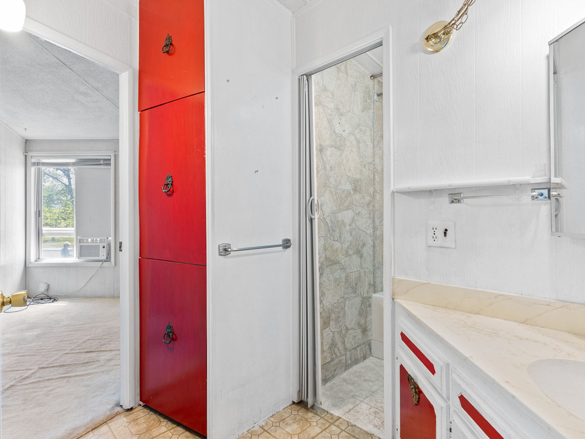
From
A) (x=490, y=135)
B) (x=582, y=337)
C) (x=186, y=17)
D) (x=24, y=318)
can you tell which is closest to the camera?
(x=582, y=337)

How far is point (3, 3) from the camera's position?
93 centimetres

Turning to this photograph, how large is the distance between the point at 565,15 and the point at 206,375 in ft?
6.82

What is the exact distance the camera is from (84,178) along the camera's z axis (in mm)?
4911

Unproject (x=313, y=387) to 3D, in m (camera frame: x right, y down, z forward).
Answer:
(0.13, 1.04, 2.03)

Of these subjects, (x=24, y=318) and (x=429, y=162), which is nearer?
(x=429, y=162)

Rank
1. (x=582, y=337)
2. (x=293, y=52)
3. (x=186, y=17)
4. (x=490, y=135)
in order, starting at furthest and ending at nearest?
1. (x=293, y=52)
2. (x=186, y=17)
3. (x=490, y=135)
4. (x=582, y=337)

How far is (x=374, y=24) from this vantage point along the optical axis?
1.67m

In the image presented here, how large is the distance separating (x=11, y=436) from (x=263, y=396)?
52.7 inches

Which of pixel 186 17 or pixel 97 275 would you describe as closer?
pixel 186 17

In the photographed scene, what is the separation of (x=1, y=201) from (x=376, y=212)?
15.4 feet

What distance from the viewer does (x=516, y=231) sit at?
1247 millimetres

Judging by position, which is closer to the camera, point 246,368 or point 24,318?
point 246,368

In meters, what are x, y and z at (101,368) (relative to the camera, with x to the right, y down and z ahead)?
(-1.48, 1.15, 2.55)

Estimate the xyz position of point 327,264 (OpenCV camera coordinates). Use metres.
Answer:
(0.25, 0.32, 2.35)

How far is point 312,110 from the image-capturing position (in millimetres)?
2060

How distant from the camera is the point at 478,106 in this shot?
134 cm

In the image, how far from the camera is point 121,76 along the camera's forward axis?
1.99 metres

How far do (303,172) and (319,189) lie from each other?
0.25 m

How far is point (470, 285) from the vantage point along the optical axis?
4.46ft

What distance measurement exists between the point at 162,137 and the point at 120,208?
1.72ft

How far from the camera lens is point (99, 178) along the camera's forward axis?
492cm

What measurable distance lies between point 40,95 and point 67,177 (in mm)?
1768
